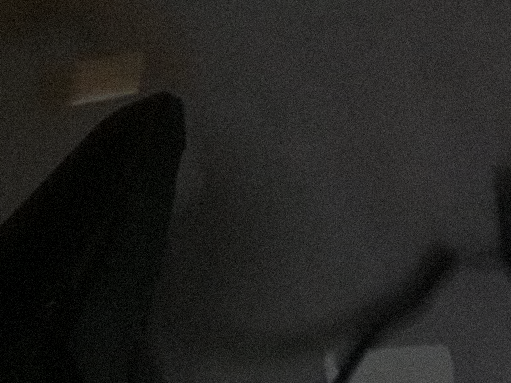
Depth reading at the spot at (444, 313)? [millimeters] 845
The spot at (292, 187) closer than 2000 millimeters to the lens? yes
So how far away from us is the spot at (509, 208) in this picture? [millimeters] 813
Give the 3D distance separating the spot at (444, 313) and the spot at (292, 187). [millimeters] 198
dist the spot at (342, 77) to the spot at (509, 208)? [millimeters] 208
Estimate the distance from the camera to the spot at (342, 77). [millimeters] 808
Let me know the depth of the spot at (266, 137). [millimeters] 817
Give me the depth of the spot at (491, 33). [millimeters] 804
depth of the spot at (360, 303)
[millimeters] 846
